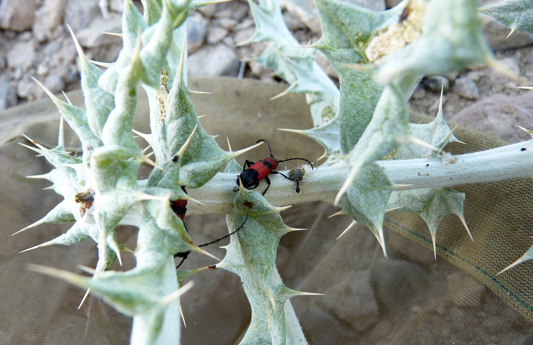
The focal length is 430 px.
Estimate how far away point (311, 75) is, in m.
0.19
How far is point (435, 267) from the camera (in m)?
0.18
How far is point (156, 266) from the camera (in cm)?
9.0
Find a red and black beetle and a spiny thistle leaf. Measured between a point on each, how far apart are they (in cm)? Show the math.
Red and black beetle: pixel (261, 170), depth ≈ 13.0 cm
Spiny thistle leaf: pixel (428, 196), depth ≈ 14.8 cm
Offset in the image plane ≈ 5.8 cm
Depth offset = 14.8 - 13.0 = 1.8 cm
Total distance = √(offset in the image plane² + depth offset²) = √(5.8² + 1.8²) = 6.1 cm
